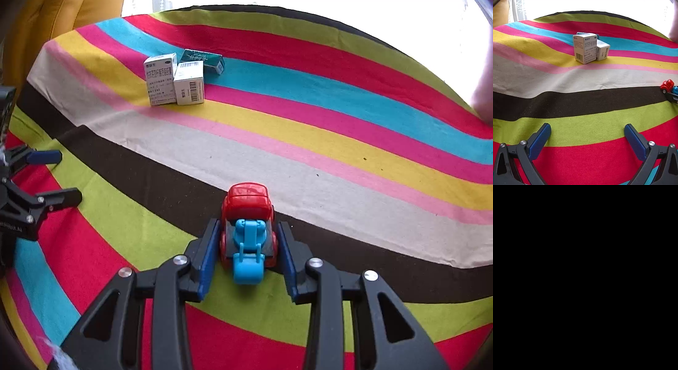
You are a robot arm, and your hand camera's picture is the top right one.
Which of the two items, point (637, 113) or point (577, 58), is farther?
point (577, 58)

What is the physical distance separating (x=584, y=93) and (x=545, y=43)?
0.508 feet

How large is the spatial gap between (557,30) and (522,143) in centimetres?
30.8

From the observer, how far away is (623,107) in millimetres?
125

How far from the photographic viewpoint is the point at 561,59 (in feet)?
0.630

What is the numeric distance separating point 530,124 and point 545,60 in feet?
0.421

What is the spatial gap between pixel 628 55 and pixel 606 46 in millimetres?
92

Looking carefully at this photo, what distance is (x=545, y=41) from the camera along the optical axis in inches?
6.65

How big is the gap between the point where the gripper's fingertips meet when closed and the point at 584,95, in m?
0.039

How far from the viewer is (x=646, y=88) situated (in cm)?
15.2

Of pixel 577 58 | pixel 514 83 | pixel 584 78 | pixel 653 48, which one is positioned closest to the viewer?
pixel 514 83

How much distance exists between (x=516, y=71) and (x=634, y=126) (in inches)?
8.34

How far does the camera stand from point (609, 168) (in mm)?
71

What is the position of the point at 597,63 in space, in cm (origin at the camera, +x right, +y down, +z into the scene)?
(2.8, -6.9, 20.1)

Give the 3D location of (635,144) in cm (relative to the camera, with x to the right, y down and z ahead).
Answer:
(5.3, 5.4, 6.9)

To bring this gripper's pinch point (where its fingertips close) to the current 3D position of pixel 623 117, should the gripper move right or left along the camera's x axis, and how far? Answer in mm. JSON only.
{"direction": "right", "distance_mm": 52}

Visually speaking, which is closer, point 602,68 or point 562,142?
point 562,142

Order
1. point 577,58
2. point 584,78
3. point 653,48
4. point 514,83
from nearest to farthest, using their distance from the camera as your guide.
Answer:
point 514,83, point 584,78, point 577,58, point 653,48

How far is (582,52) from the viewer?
18.0 centimetres

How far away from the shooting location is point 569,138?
98 millimetres

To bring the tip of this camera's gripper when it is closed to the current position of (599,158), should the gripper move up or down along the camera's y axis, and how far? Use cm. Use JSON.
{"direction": "down", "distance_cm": 3.5}

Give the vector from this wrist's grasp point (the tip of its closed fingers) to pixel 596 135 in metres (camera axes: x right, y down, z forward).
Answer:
(0.010, 0.012, -0.029)

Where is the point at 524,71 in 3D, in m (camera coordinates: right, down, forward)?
(-0.112, -0.039, 0.128)

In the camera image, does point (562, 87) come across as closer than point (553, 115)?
No

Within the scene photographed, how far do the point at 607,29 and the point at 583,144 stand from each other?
36.2 cm

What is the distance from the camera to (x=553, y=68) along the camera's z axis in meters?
0.173

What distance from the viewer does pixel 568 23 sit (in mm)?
245
